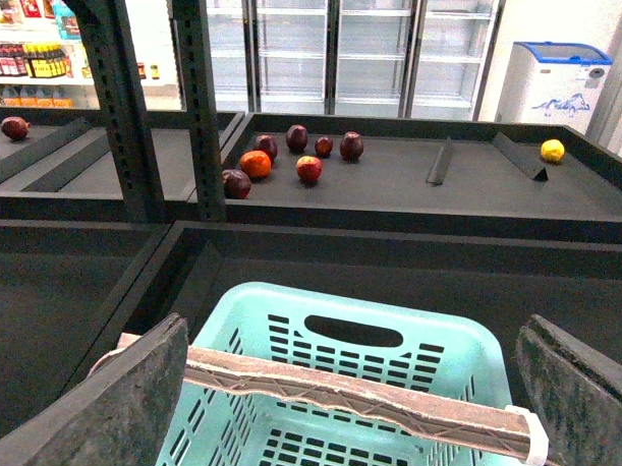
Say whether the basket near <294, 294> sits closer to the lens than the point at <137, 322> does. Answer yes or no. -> yes
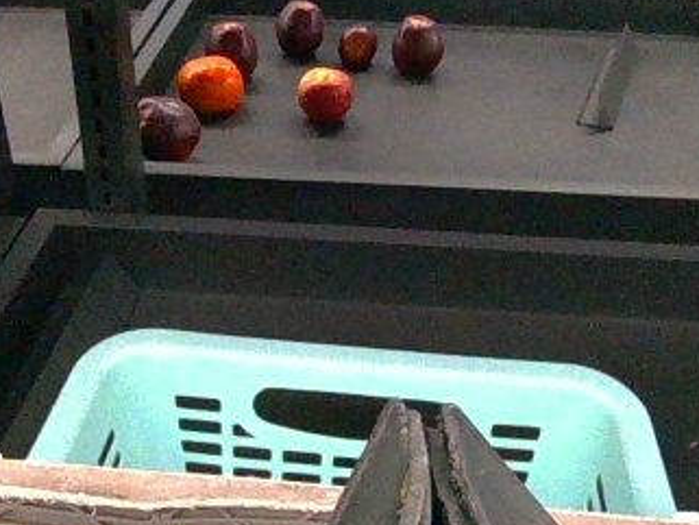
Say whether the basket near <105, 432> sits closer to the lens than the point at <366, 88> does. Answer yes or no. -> yes
